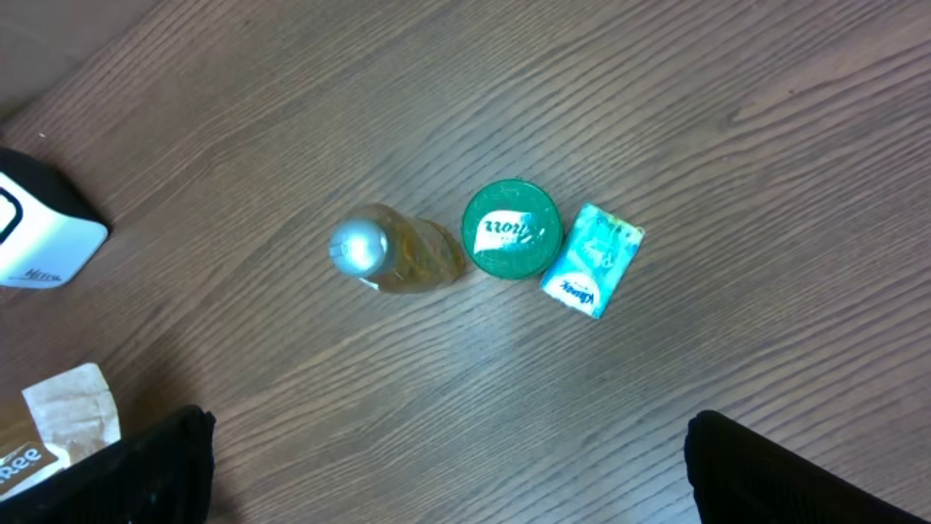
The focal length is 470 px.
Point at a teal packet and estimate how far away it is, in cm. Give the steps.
Position in the image: (584, 275)
Endpoints: (568, 304), (616, 217)
Span in the image = √((616 − 568)² + (304 − 217)²) = 99 px
Actual span ≈ 7.3 cm
Depth = focal length × actual span / span in the image = 470 × 7.3 / 99 = 34.7 cm
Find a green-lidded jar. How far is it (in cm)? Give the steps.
Position in the image: (512, 223)
Endpoints: (463, 229), (562, 229)
Span in the image = 562 − 463 = 99 px
Actual span ≈ 6.3 cm
Depth = focal length × actual span / span in the image = 470 × 6.3 / 99 = 29.9 cm
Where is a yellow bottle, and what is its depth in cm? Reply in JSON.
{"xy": [393, 249], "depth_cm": 24.0}
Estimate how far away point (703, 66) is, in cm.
36.0
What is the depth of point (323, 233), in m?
0.42
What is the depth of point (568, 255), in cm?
34.8
